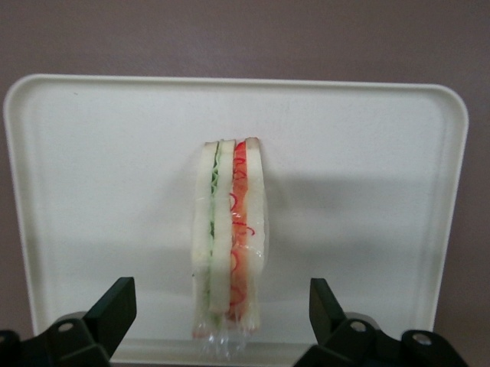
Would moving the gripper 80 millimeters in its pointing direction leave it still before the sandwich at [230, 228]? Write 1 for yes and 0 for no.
0
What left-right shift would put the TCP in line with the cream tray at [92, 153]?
left 12.3 centimeters
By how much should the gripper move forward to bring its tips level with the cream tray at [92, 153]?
10.8 centimeters
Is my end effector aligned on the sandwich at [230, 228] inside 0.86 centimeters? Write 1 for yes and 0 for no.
0
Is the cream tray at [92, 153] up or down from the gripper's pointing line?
up
